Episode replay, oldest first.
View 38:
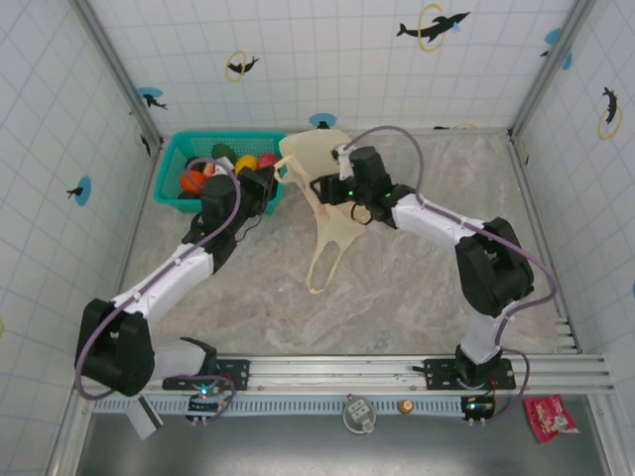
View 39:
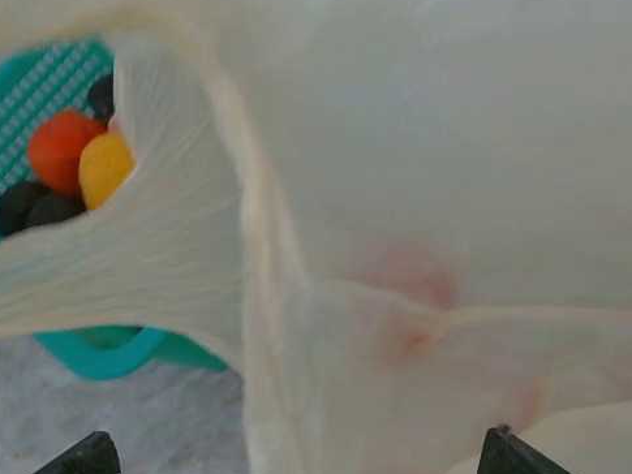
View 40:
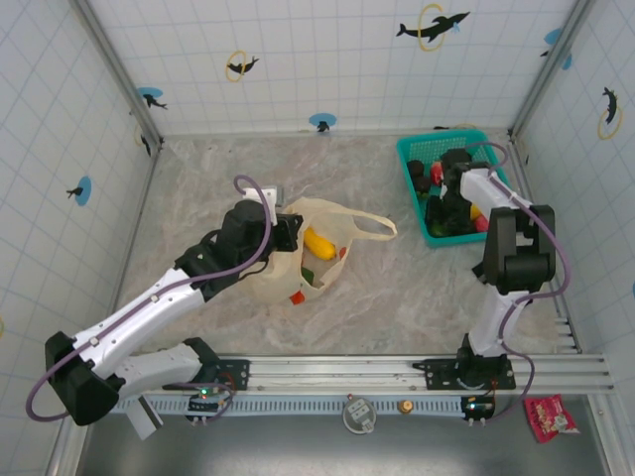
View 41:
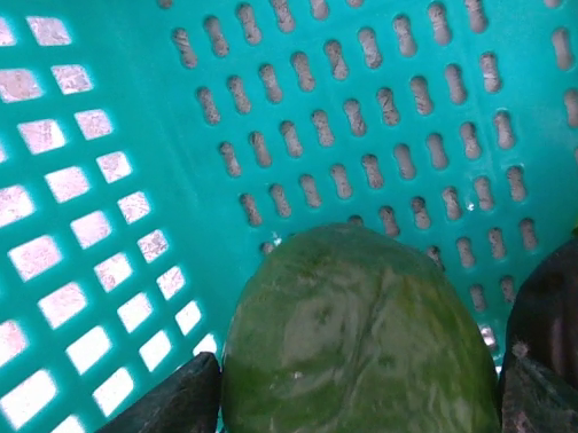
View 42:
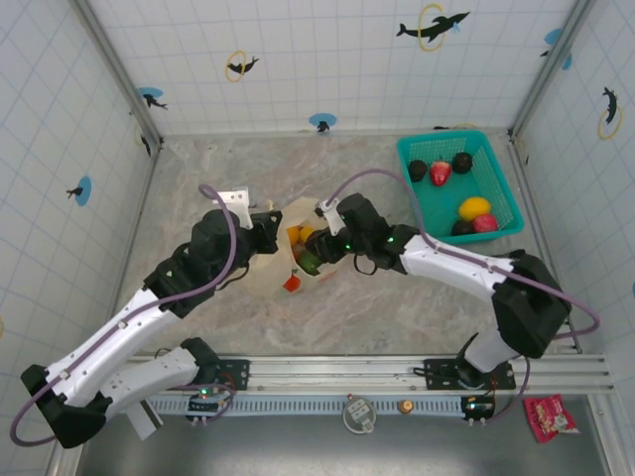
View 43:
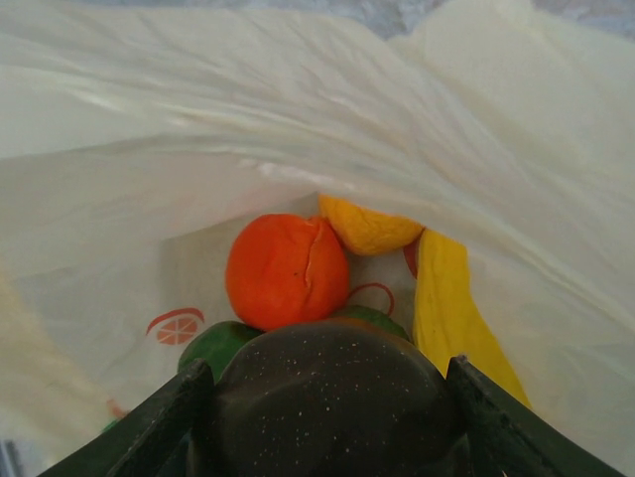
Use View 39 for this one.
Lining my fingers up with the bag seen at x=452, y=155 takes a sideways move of 8.0cm to the right.
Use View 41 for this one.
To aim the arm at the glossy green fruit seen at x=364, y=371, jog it 0.1cm to the right and 1.0cm up.
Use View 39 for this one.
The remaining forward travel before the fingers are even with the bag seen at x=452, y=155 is 19.1cm.
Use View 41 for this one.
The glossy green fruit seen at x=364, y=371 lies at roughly 8.2cm from the camera.
